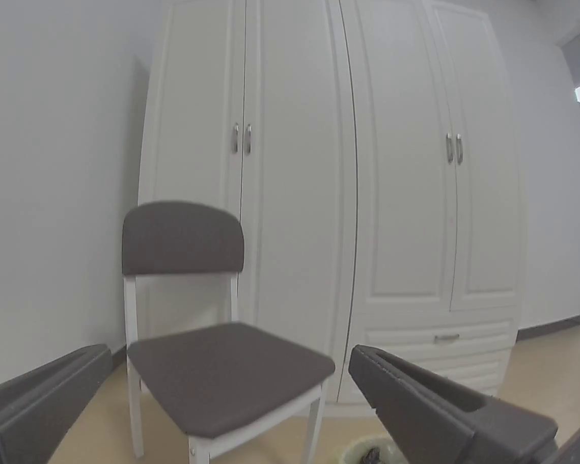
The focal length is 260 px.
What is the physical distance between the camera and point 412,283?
935 mm

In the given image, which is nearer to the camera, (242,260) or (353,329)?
(242,260)

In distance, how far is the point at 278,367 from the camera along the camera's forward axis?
1.770 ft

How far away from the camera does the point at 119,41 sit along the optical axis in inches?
35.32

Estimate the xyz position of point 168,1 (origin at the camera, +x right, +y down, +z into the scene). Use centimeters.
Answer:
(-49.0, -105.8, 85.6)

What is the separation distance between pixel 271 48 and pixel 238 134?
0.381 m

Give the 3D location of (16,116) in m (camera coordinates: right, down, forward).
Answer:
(-0.766, -0.337, 0.454)

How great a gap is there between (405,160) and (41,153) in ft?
4.080

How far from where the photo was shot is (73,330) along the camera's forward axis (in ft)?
2.447

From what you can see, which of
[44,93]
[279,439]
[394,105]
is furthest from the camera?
[394,105]

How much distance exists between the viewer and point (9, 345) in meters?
0.455

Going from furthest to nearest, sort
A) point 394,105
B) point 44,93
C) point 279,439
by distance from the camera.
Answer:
1. point 394,105
2. point 279,439
3. point 44,93

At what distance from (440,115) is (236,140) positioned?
78.9cm

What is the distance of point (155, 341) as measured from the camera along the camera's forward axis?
0.573m

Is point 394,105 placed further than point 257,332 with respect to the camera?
Yes

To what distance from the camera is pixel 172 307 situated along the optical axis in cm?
88.7

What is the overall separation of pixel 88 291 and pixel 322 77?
1243 millimetres

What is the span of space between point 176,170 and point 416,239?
2.956ft

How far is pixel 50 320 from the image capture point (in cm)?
63.6

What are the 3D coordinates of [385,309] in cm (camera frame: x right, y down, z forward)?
(34.5, 27.3, 93.1)

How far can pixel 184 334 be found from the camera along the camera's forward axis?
0.646 metres

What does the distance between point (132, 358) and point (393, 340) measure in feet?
2.822

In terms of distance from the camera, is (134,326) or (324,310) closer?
(134,326)
